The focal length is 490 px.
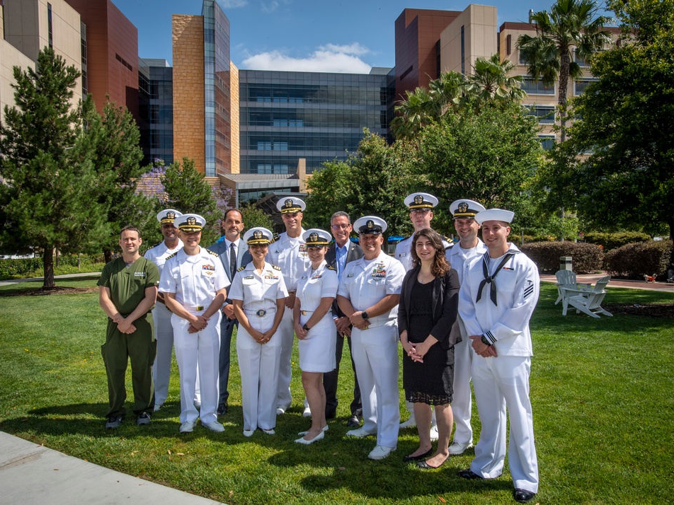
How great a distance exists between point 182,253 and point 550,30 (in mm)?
24284

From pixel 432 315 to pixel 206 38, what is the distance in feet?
236

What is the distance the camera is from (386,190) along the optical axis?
24.9 metres

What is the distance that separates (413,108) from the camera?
92.8ft

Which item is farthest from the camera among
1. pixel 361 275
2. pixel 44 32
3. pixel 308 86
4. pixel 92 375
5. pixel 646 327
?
pixel 308 86

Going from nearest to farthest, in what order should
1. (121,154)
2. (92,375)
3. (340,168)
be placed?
(92,375) < (121,154) < (340,168)

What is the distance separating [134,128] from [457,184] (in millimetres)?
16548

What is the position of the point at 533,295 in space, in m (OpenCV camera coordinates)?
(1.56, 0.34, 3.86)

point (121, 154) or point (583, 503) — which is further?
point (121, 154)

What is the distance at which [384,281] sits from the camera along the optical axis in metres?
4.70

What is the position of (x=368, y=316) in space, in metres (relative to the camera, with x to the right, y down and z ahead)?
(0.30, 0.61, 4.62)

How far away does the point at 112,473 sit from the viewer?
4.26 m

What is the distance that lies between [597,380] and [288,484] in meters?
5.05

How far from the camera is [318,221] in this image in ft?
129

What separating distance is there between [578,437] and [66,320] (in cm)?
1232

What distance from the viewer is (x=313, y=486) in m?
4.02

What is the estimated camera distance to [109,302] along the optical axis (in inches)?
208

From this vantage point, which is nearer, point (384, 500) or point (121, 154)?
point (384, 500)

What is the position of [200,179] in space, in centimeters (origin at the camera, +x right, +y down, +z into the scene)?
(-782, -421, 2789)

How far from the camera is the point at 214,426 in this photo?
5262 millimetres

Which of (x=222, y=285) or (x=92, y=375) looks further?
(x=92, y=375)

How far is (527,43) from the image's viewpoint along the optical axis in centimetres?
2488

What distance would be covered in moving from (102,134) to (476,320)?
22158 millimetres
